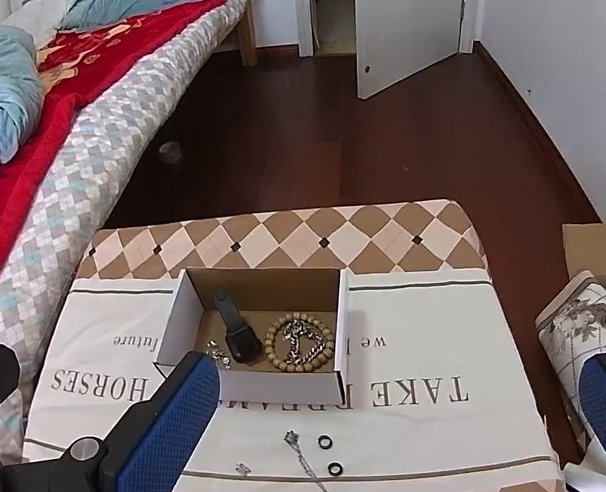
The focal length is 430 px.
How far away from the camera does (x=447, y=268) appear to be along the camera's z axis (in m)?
0.51

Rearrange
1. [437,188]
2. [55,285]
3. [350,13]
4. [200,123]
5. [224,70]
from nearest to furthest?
[55,285] < [437,188] < [200,123] < [224,70] < [350,13]

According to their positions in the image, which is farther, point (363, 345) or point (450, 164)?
point (450, 164)

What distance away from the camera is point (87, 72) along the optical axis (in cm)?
113.4

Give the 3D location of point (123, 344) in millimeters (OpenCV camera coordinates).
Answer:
(-227, 121, 499)

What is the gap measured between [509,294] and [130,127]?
101.2cm

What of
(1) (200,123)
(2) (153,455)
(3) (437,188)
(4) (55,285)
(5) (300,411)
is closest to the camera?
(2) (153,455)

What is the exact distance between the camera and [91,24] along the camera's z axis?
1638 millimetres

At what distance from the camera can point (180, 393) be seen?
0.09 meters

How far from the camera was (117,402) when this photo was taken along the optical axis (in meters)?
0.44

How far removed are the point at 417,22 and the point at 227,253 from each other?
167.4 centimetres

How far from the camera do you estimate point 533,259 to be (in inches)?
42.42

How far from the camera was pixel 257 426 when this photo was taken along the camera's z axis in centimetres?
41.0

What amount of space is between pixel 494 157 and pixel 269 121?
35.63 inches

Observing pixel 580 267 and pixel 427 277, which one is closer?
pixel 427 277

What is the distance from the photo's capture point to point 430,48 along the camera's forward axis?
1920 mm

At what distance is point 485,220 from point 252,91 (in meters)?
1.29

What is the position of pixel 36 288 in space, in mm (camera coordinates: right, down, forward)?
(-429, 68, 593)

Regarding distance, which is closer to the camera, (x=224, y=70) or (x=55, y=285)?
(x=55, y=285)

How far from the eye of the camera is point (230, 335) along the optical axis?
43.9cm

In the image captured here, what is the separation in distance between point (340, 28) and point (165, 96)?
6.137 feet

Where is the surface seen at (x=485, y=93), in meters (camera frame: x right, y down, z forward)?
(0.810, -0.704, 1.761)

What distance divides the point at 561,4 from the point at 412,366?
133.6cm
